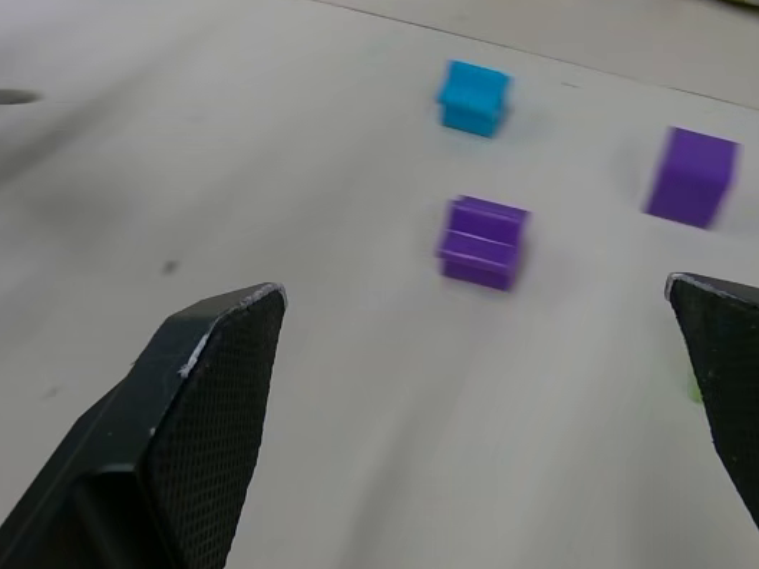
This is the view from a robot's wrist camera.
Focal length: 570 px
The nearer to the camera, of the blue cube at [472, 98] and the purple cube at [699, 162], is the purple cube.
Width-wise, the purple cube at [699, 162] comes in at 1.1 in.
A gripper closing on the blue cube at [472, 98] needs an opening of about 1.3 in.
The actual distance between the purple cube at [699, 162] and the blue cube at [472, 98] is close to 4.3 in.
